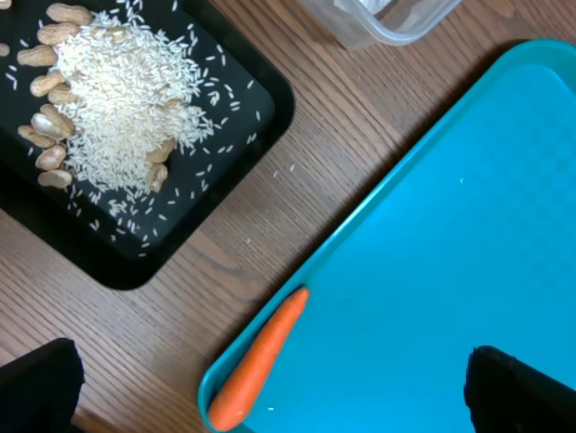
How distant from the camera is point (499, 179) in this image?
1.085 ft

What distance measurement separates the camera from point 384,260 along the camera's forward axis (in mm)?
337

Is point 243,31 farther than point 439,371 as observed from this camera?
No

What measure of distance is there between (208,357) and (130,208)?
141 mm

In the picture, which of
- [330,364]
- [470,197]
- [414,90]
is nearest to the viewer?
[414,90]

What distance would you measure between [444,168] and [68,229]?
0.956ft

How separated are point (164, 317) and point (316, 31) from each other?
25.0cm

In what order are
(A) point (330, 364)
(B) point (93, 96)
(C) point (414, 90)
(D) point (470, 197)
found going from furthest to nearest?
(A) point (330, 364)
(D) point (470, 197)
(C) point (414, 90)
(B) point (93, 96)

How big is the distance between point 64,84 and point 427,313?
13.20 inches

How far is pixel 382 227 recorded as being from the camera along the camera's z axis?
330 millimetres

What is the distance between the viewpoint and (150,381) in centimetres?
34.2

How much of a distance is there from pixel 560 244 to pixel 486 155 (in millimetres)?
107

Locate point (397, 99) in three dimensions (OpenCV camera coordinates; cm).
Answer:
(8.3, -8.8, 30.9)

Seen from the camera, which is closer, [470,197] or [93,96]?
[93,96]

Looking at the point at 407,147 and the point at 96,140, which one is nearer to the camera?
the point at 96,140

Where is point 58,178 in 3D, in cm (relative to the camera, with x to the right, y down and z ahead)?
(-16.6, -2.8, 28.7)

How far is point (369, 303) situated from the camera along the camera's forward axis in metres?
0.345

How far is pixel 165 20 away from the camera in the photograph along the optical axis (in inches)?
10.79

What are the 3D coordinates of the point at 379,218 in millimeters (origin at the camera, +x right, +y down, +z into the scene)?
(73, 2, 328)

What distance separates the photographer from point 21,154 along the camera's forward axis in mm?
285

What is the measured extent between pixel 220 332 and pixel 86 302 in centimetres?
11.0

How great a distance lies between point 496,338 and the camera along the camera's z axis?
0.367 metres

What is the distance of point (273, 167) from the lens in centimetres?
31.0
